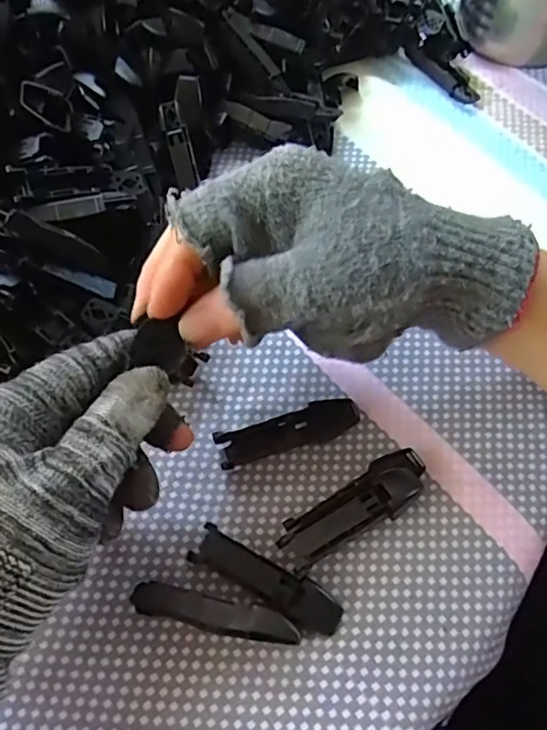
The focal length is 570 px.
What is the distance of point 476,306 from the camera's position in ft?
0.714

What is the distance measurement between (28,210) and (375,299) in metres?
0.172

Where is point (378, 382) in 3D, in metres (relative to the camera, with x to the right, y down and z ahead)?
(0.053, 0.009, 0.289)

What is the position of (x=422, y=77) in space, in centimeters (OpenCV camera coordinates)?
(10.3, -19.8, 38.9)

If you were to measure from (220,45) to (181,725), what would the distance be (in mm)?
360

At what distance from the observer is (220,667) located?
23.2 cm

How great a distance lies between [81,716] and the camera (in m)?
0.225

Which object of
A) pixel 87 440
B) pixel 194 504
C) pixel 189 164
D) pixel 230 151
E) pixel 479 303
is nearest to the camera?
pixel 87 440

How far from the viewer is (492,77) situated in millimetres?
393

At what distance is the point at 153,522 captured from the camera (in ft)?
0.839

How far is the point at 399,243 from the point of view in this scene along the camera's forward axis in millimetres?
195

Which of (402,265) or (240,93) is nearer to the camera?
(402,265)

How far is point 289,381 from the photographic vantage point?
290mm

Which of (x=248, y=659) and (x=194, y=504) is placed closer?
(x=248, y=659)

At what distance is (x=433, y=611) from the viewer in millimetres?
243

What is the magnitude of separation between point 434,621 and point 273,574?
0.072m

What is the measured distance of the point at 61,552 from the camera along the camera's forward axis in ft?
0.558

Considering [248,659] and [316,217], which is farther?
[248,659]

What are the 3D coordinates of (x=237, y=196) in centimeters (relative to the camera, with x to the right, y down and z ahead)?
(-1.3, -5.9, 19.8)

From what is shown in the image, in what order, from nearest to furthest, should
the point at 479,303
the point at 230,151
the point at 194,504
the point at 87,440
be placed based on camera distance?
1. the point at 87,440
2. the point at 479,303
3. the point at 194,504
4. the point at 230,151

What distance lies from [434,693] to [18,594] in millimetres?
169

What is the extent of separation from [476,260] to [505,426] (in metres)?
0.107
